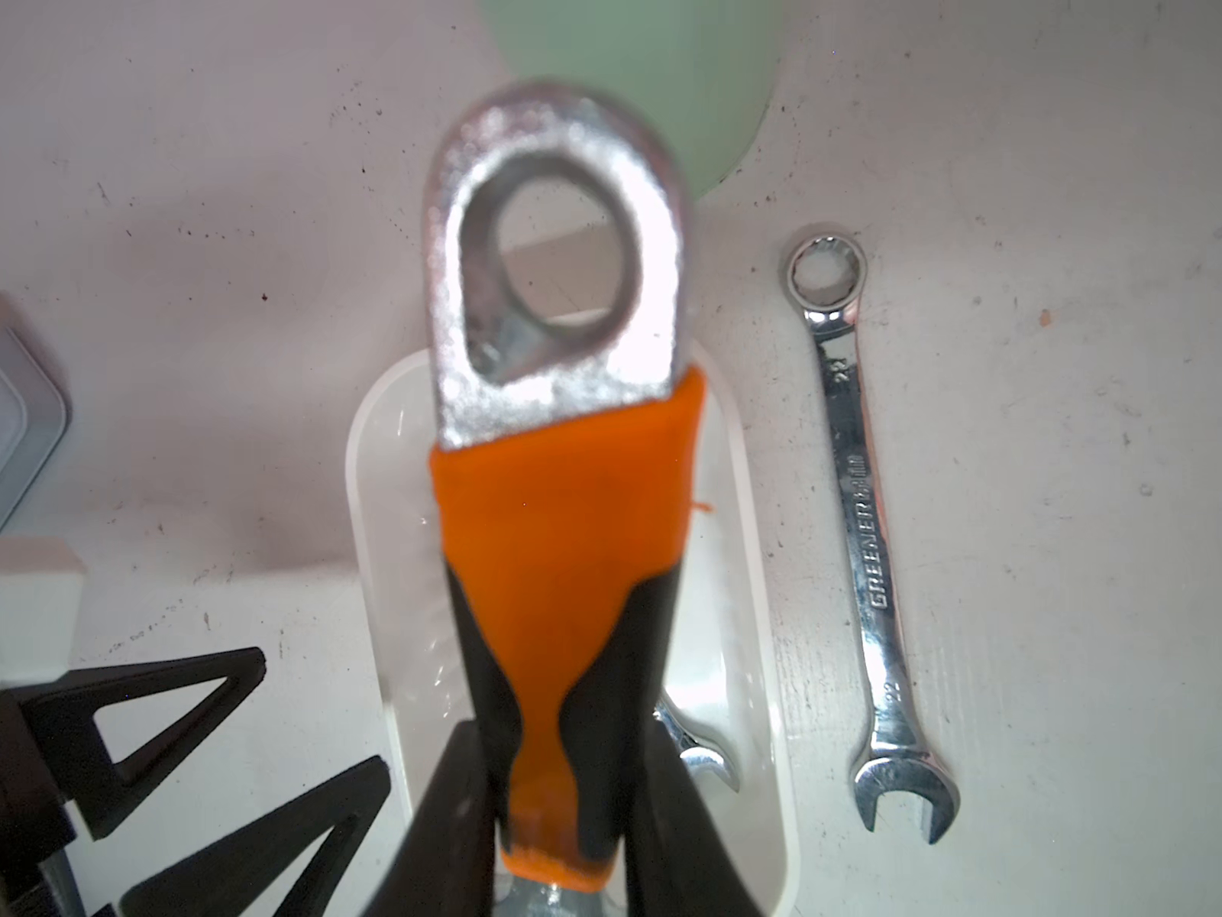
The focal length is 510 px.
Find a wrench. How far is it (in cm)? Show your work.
Pixel: (893, 766)
Edge pixels: (808, 236), (906, 791)
Size in pixels = √((906 − 808)² + (791 − 236)²) = 564 px
Physical size ≈ 24.3 cm
Distance = focal length × physical size ÷ size in pixels = 510 × 24.3 ÷ 564 = 22.0 cm
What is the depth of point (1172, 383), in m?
0.21
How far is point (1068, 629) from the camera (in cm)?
22.2
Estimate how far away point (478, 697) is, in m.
0.07
